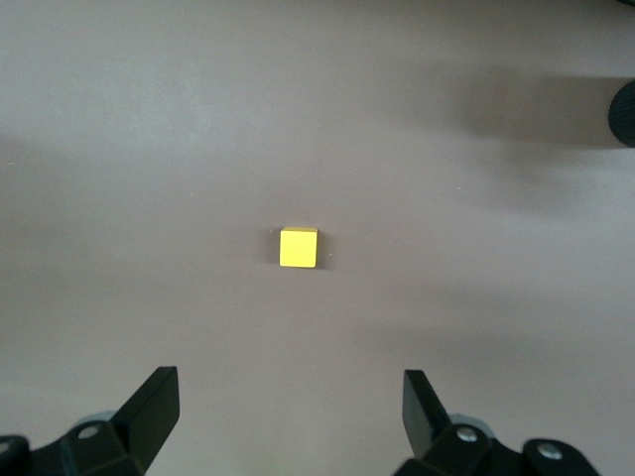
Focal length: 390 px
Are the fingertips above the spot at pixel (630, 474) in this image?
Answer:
yes
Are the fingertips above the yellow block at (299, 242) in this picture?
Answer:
no
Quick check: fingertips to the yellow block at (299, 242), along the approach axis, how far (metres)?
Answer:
0.393 metres
